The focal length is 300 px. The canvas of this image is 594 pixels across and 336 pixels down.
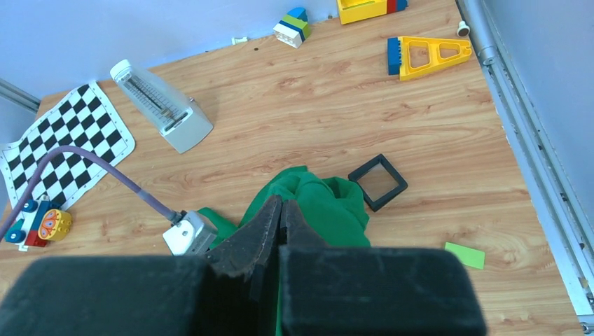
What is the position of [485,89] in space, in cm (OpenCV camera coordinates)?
(33.3, -13.3, 51.9)

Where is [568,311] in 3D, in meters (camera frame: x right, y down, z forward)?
(0.350, 0.186, 0.381)

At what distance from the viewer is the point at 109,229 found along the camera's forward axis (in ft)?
2.05

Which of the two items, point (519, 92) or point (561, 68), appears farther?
point (519, 92)

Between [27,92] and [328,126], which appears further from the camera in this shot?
[27,92]

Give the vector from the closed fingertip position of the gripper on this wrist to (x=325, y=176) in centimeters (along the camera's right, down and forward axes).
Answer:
(6.2, 0.1, 38.9)

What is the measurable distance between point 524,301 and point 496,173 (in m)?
0.18

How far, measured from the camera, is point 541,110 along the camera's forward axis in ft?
1.63

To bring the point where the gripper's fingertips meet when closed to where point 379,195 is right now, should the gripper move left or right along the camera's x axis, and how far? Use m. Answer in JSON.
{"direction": "right", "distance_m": 0.148}

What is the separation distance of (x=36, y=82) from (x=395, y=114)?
3.122ft

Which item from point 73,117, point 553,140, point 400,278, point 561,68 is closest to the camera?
point 400,278

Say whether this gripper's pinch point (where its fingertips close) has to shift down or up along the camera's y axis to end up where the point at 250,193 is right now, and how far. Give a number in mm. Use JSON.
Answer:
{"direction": "down", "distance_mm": 33}

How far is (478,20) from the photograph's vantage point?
558 mm

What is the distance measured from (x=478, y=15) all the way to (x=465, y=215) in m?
0.39

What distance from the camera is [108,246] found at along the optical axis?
24.04 inches

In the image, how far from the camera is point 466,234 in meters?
0.44

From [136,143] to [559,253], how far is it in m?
0.81

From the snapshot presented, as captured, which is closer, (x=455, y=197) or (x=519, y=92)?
(x=455, y=197)

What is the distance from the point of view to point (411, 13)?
0.62 metres

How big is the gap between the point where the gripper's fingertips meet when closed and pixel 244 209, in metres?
0.42

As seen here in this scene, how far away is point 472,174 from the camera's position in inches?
18.62

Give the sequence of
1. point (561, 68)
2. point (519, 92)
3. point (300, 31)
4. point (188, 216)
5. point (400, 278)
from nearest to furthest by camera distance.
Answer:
point (400, 278) → point (188, 216) → point (561, 68) → point (519, 92) → point (300, 31)

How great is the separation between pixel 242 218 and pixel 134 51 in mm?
532

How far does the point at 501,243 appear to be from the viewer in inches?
16.82

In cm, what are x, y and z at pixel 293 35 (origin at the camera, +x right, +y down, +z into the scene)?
(0.0, -28.3, 64.8)

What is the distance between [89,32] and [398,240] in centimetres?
79.8

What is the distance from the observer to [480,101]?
20.23 inches
